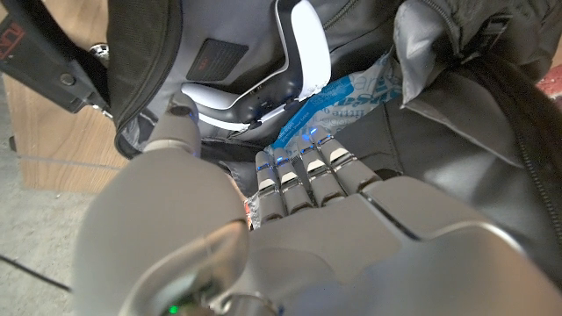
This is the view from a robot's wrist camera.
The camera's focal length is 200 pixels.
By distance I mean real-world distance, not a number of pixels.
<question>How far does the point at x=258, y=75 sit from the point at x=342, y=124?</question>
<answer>13.4 centimetres</answer>
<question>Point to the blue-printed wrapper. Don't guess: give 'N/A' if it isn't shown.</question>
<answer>x=351, y=91</answer>
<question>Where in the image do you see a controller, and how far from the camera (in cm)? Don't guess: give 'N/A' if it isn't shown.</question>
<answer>x=264, y=80, 20.2 centimetres</answer>
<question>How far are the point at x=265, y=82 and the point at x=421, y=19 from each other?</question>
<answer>12.9 centimetres</answer>
